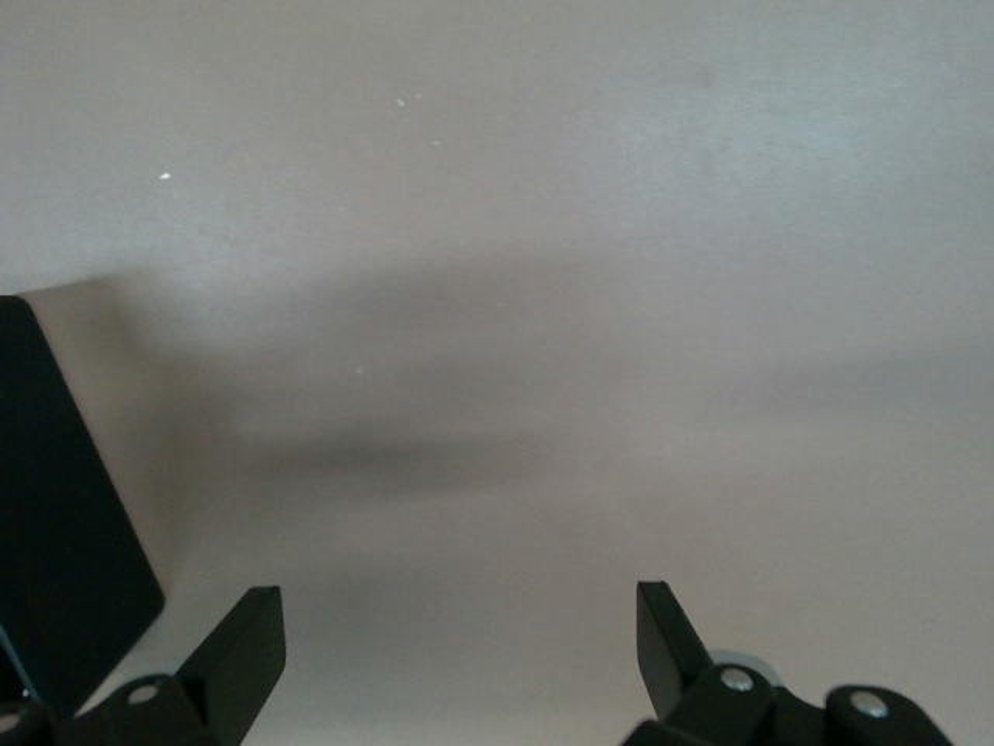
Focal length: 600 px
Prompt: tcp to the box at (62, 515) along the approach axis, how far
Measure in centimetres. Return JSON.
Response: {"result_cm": 16.6}

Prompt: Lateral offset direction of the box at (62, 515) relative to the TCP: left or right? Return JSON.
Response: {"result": "left"}

